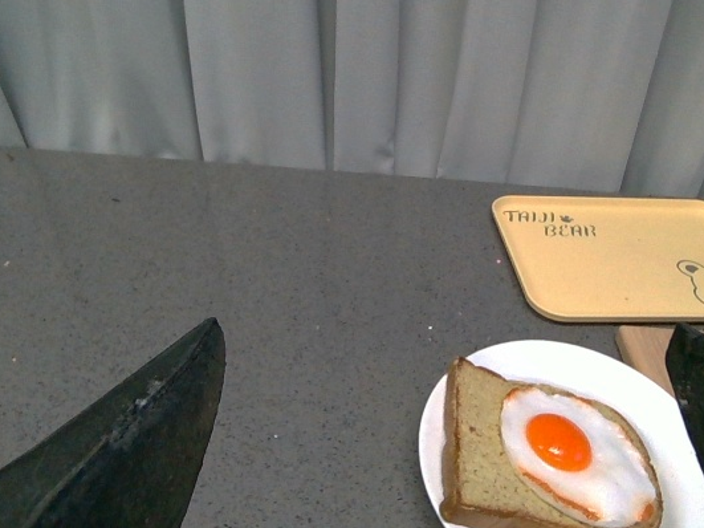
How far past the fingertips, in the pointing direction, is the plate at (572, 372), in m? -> 0.231 m
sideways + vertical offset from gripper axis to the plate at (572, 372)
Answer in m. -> right 0.132 m and down 0.232 m
